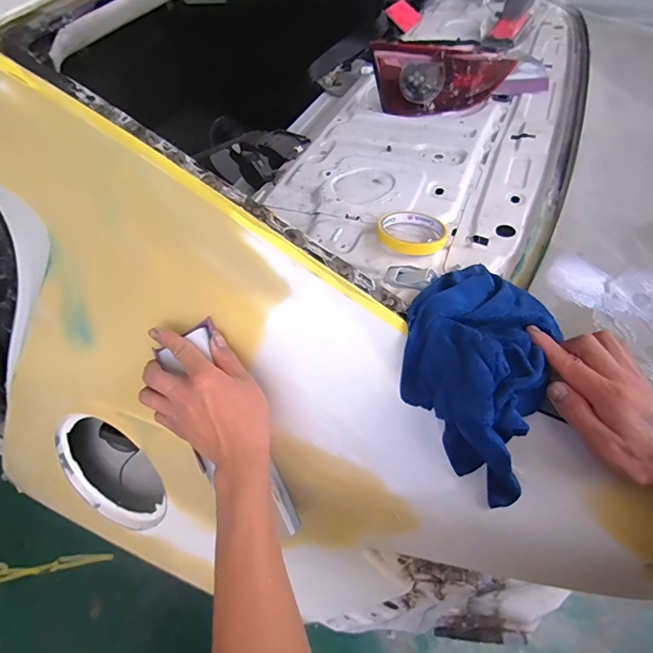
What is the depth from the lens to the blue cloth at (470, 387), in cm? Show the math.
Edge pixels: (488, 270), (488, 506)
True span parallel to the image plane: about 23.7 cm
Apparent span = 506 - 270 = 236 px
Focal length: about 410 px
Distance = focal length * true span / apparent span = 410 * 23.7 / 236 = 41.2 cm
